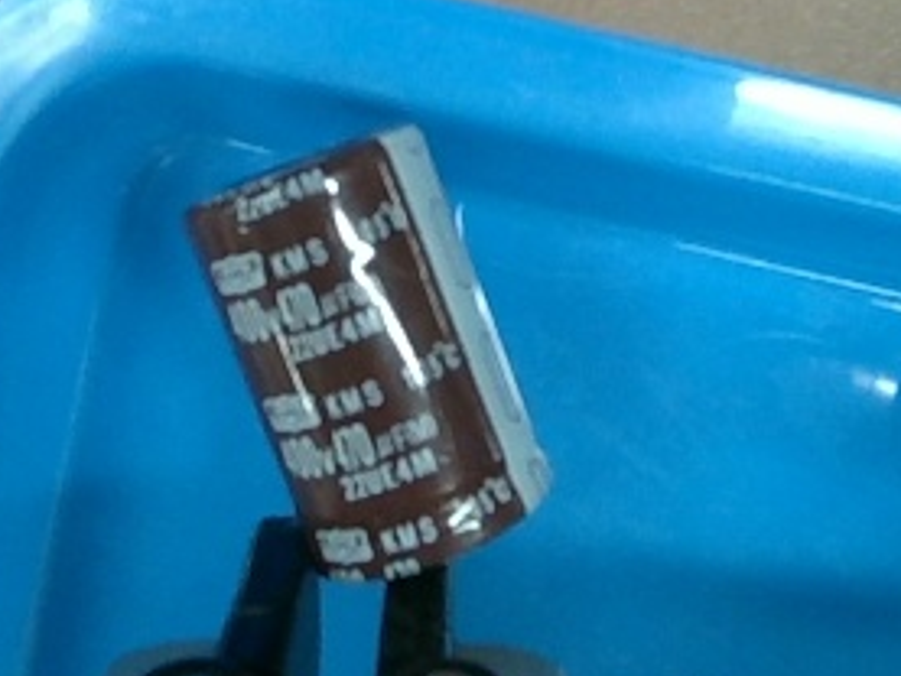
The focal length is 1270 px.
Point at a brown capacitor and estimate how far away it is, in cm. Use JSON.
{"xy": [336, 261], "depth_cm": 12.2}
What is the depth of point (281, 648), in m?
0.13
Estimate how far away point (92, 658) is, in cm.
17.3
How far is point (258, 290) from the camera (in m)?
0.12
